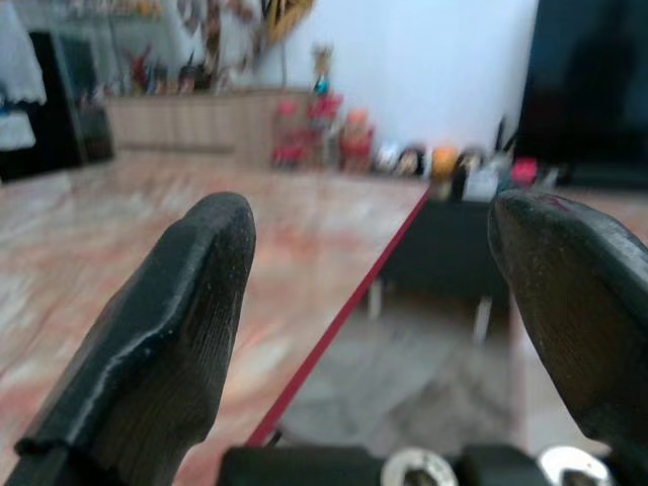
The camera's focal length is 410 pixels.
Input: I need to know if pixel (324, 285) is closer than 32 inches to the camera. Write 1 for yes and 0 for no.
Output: 1
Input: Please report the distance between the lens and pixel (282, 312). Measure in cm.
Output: 37.0 centimeters or so.
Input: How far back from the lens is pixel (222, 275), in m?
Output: 0.074 meters from the camera.
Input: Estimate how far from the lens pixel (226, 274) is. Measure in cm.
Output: Pixel (226, 274) sits about 7.6 centimeters away.
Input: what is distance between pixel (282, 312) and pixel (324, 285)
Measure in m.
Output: They're about 0.069 meters apart.
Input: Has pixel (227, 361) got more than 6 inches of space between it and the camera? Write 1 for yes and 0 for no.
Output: 0
